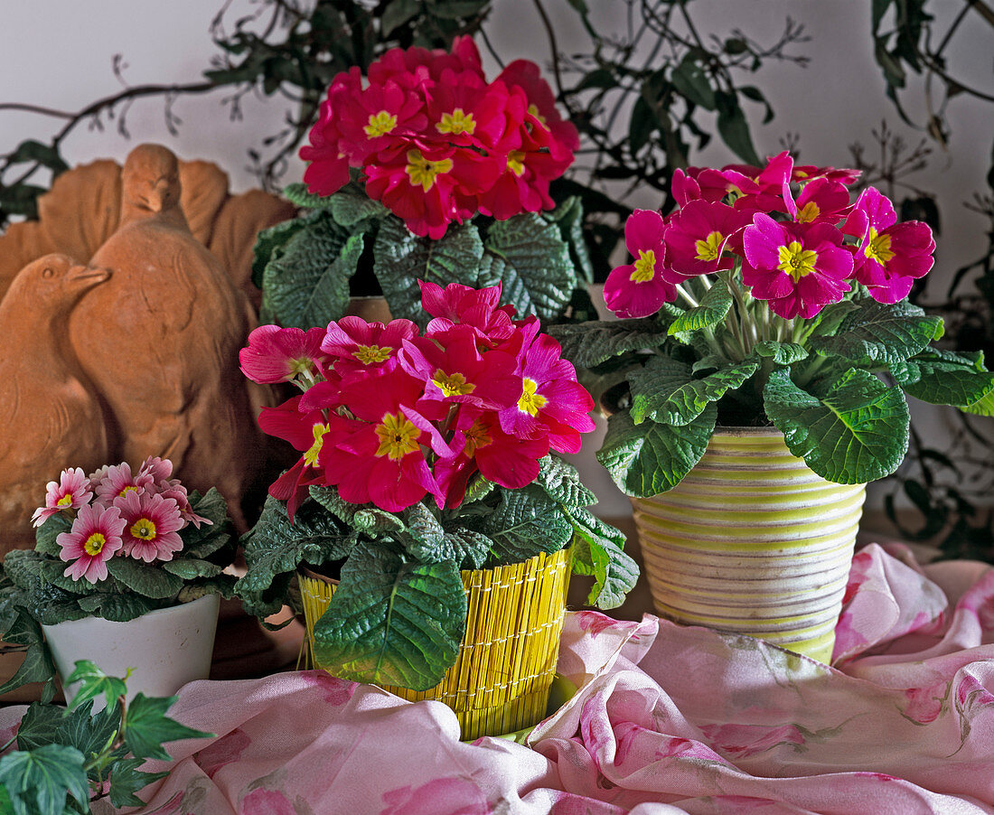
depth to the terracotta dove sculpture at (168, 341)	71 centimeters
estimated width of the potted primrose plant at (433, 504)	20 centimeters
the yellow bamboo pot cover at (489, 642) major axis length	12 centimeters
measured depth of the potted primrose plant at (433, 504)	60 centimeters
